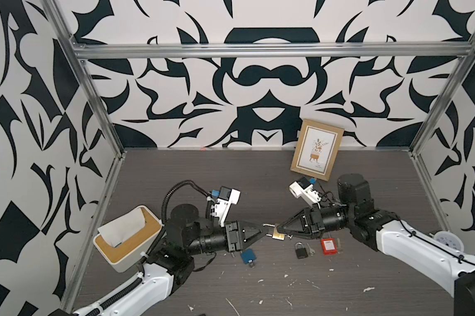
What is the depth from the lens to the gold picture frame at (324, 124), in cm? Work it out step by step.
Opposite edges: (303, 118), (345, 129)
Actual size ~ 14.8 cm
Apparent size = sqrt((345 - 303)**2 + (129 - 118)**2) = 43 px
Focal length ~ 310 px
Distance from the camera = focal length * actual size / apparent size = 310 * 14.8 / 43 = 106.7 cm
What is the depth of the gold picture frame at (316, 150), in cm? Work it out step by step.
Opposite edges: (295, 144), (337, 155)
Actual size ~ 15.1 cm
Apparent size = sqrt((337 - 295)**2 + (155 - 144)**2) = 43 px
Distance from the camera = focal length * actual size / apparent size = 310 * 15.1 / 43 = 108.9 cm
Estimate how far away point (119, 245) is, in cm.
91.6
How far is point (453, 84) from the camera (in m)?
1.035
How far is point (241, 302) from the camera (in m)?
0.866
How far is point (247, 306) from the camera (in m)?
0.862
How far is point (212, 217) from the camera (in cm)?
71.3
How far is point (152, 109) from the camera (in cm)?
113.9
